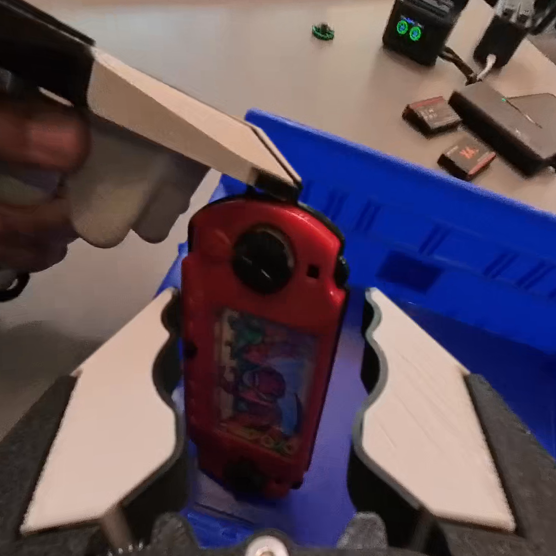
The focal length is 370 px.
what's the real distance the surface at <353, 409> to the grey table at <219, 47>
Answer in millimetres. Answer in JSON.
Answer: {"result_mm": 424}
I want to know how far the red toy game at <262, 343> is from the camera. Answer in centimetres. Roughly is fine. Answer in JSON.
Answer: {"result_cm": 13}
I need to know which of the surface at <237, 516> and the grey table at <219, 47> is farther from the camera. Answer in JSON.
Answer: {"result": "grey table at <219, 47>"}
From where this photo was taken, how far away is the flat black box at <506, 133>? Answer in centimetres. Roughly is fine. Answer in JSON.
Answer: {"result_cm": 42}
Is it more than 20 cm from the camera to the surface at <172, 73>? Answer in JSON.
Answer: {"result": true}
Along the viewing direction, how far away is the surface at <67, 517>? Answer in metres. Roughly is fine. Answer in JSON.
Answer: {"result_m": 0.06}
